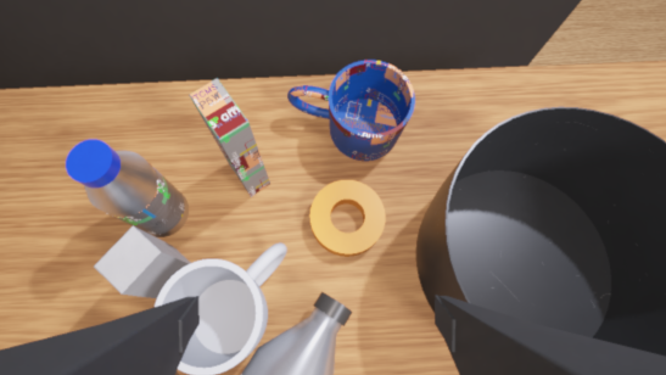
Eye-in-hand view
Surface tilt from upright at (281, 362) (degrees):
55
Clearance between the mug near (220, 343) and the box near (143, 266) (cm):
1.3
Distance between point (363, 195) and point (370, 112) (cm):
9.5
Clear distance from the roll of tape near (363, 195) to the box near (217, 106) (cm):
4.8
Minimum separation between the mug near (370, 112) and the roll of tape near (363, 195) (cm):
2.7
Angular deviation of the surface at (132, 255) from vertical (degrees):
90
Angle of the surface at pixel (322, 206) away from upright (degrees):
90
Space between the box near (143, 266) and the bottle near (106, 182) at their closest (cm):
1.0
